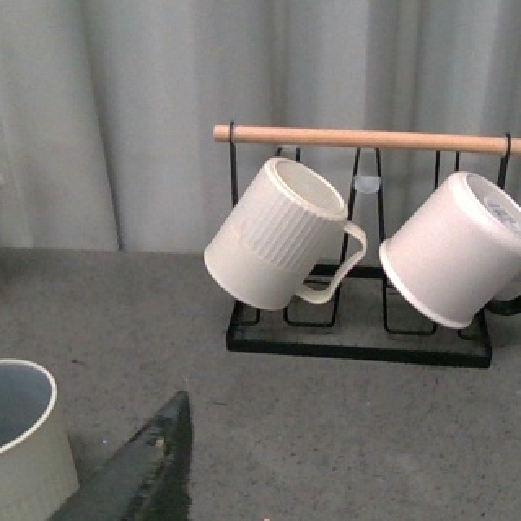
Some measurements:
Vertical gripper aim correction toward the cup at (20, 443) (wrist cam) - down
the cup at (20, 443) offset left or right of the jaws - left by 153 millimetres
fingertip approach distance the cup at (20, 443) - 168 millimetres
